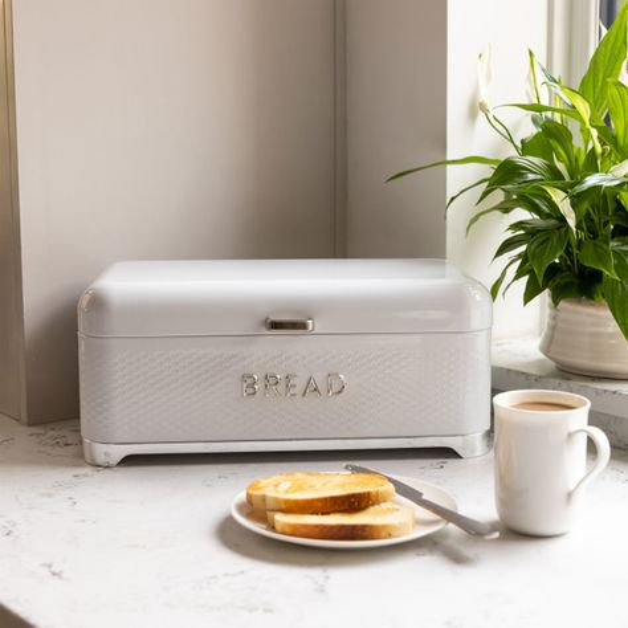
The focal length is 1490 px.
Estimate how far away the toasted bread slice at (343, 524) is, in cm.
126.8
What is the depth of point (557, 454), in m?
1.295
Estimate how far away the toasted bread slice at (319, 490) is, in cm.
131.1
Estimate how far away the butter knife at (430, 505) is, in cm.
129.7
